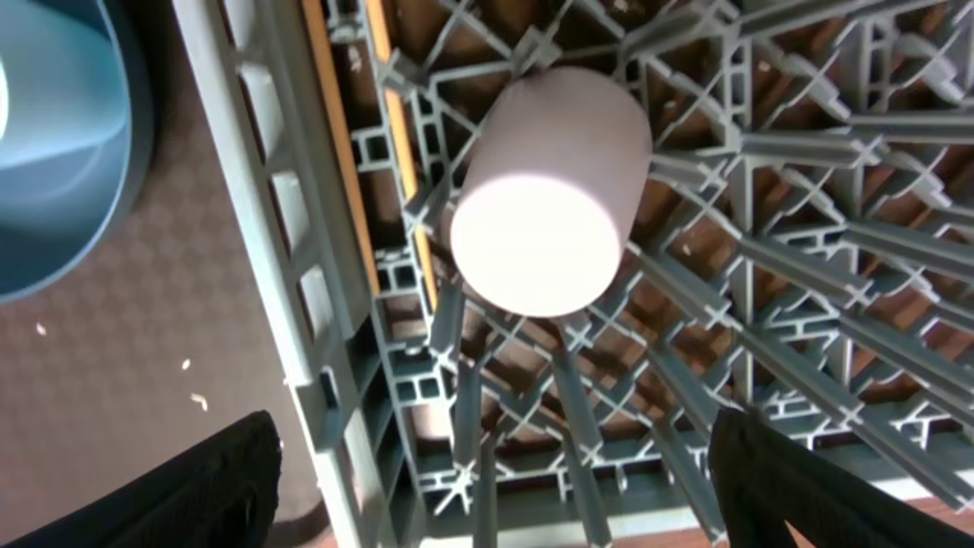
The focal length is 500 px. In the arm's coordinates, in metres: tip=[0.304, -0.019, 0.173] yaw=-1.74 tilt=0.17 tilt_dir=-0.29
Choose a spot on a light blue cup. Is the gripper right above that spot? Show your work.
Light blue cup: at (63, 90)
Going straight down, the gripper lands at: (477, 253)
Offset right in the image: about -0.168 m
Offset up in the image: about 0.078 m
Image right, in the arm's axes = (cos(yaw), sin(yaw)) = (cos(-1.74), sin(-1.74)) = (-0.168, -0.986)
Image up, in the arm's axes = (-sin(yaw), cos(yaw)) = (0.986, -0.168)
Move = offset right * image right + offset up * image up = -0.168 * (-0.168, -0.986) + 0.078 * (0.986, -0.168) = (0.105, 0.153) m
New position = tip + move = (0.304, -0.019) + (0.105, 0.153) = (0.409, 0.134) m
Distance to move = sqrt(0.105^2 + 0.153^2) = 0.186 m
Lined up (within 0.02 m)? 0.186 >= 0.02, so no
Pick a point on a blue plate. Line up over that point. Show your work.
Blue plate: at (69, 192)
Going straight down, the gripper lands at: (477, 253)
Offset right in the image: about -0.215 m
Offset up in the image: about 0.032 m
Image right, in the arm's axes = (cos(yaw), sin(yaw)) = (cos(-1.74), sin(-1.74)) = (-0.168, -0.986)
Image up, in the arm's axes = (-sin(yaw), cos(yaw)) = (0.986, -0.168)
Move = offset right * image right + offset up * image up = -0.215 * (-0.168, -0.986) + 0.032 * (0.986, -0.168) = (0.068, 0.207) m
New position = tip + move = (0.304, -0.019) + (0.068, 0.207) = (0.372, 0.188) m
Distance to move = sqrt(0.068^2 + 0.207^2) = 0.218 m
Lined up before moving (within 0.02 m)? 0.218 >= 0.02, so no
